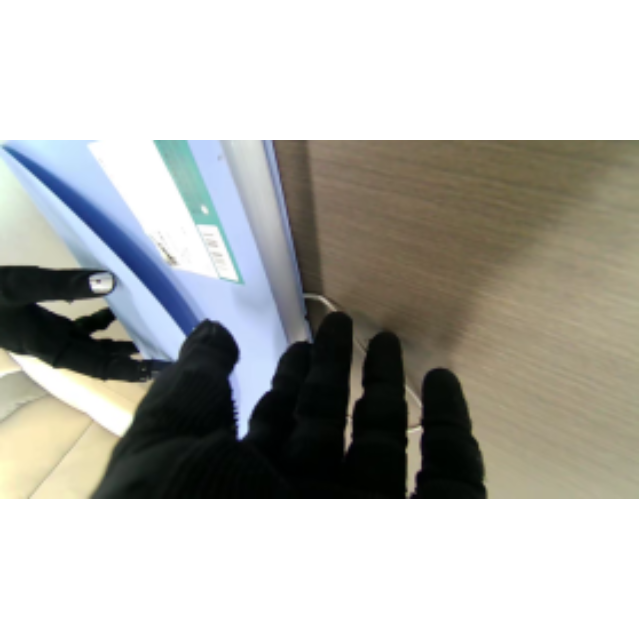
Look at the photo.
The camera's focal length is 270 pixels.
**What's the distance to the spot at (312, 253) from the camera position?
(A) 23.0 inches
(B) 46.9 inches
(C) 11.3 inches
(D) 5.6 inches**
D

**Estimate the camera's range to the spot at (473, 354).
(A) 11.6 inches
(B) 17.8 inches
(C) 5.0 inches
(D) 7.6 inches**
C

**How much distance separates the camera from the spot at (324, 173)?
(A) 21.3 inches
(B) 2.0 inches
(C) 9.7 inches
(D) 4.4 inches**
D

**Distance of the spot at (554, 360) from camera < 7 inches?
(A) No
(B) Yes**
B

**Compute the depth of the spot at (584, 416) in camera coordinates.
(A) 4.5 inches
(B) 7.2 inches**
A

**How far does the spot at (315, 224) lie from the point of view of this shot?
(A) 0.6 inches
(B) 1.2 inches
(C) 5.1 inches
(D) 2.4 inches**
C

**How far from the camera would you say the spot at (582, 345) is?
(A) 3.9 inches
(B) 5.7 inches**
A

